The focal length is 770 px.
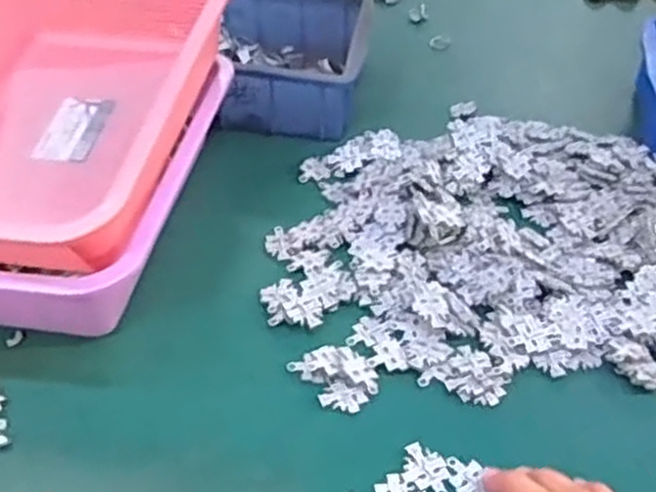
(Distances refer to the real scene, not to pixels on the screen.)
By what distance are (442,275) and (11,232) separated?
0.952 feet

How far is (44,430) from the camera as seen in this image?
476mm

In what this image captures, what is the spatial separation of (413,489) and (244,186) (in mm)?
308

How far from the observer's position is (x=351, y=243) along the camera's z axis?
1.946 ft

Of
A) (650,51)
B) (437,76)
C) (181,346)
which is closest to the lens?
(181,346)

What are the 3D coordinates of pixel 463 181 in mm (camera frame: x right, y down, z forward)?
(115, -55, 641)

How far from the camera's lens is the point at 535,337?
52.0 cm

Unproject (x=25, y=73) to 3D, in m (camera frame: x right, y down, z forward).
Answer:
(-0.245, -0.142, 0.635)

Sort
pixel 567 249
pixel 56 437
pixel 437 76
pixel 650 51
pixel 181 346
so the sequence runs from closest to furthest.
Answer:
1. pixel 56 437
2. pixel 181 346
3. pixel 567 249
4. pixel 650 51
5. pixel 437 76

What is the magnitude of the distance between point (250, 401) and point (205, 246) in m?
0.149

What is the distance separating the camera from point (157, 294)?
553mm

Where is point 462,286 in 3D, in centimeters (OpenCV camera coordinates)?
(9.8, 2.8, 55.2)

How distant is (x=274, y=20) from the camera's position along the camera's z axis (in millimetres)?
798

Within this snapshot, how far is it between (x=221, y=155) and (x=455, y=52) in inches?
13.02

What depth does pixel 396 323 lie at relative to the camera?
0.538 m

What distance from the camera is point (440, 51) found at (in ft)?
2.801

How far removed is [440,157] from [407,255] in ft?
0.362

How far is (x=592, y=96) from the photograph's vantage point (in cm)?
78.7

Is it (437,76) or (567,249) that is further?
(437,76)

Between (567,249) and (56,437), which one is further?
(567,249)

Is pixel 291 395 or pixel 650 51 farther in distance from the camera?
pixel 650 51

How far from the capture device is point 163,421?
0.486m

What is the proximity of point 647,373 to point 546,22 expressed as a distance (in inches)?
21.32
